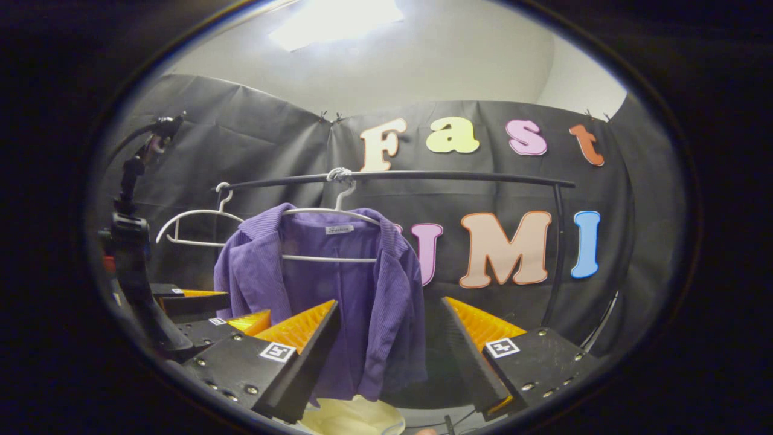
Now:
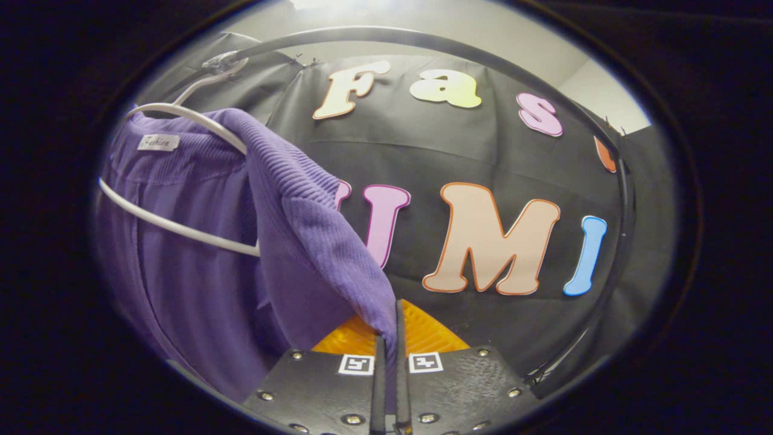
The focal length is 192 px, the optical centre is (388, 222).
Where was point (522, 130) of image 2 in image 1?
[514, 158]
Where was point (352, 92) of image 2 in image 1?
[385, 152]
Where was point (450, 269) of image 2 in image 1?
[476, 271]
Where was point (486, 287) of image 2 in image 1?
[505, 280]
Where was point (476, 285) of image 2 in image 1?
[497, 279]
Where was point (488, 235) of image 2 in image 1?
[498, 244]
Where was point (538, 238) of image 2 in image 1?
[536, 240]
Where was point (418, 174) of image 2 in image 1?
[445, 212]
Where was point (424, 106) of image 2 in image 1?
[440, 157]
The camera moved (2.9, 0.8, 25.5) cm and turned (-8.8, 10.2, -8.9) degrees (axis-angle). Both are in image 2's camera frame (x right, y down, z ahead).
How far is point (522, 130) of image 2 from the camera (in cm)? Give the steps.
In image 1: (514, 158)
Lens distortion: too large to triangulate
Depth ≈ 44.0 cm
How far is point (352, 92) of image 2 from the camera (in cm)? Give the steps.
In image 1: (385, 152)
Lens distortion: too large to triangulate
Depth ≈ 53.7 cm
